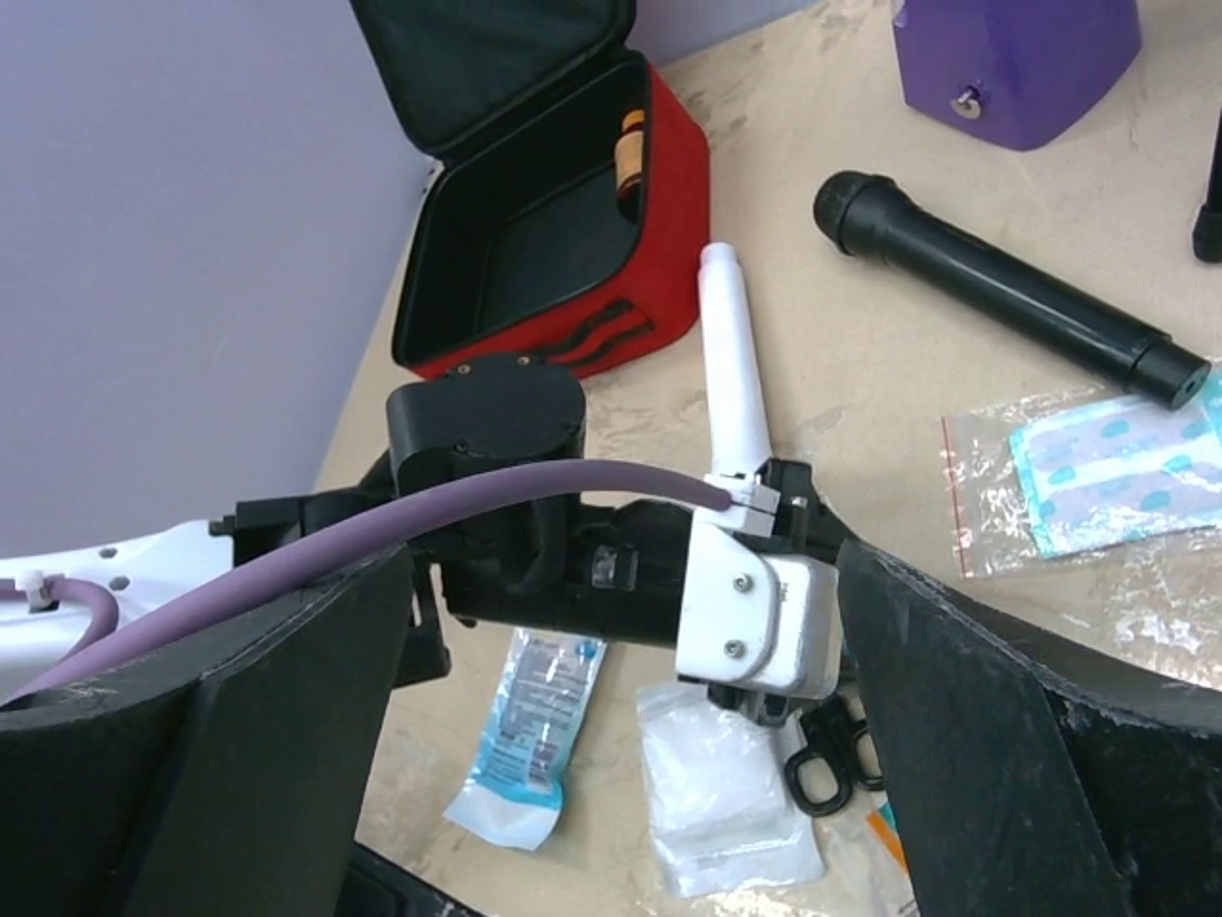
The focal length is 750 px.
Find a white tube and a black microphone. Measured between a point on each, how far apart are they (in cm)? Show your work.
White tube: pixel (732, 373), depth: about 46.1 cm
Black microphone: pixel (871, 220), depth: about 43.0 cm
Difference in the image plane: about 11.4 cm
Depth difference = 46.1 - 43.0 = 3.1 cm
Total distance = sqrt(difference in the image plane^2 + depth difference^2) = sqrt(11.4^2 + 3.1^2) = 11.8 cm
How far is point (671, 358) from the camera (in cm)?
54.3
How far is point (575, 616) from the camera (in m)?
0.303
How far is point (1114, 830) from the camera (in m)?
0.065
